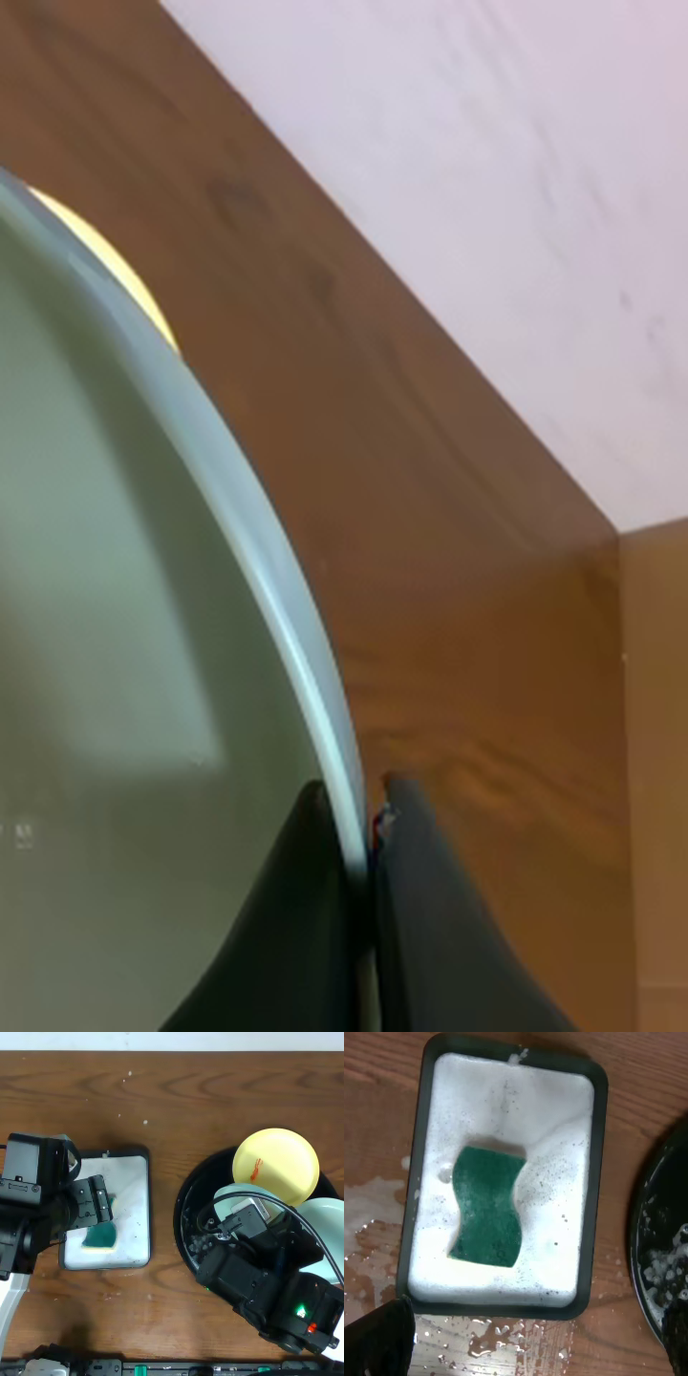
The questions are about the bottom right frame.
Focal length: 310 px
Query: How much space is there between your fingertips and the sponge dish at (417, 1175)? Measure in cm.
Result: approximately 25.5cm
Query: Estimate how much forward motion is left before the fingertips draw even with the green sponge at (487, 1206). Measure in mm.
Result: approximately 204mm
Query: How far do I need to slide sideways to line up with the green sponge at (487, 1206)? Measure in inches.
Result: 2.0in left
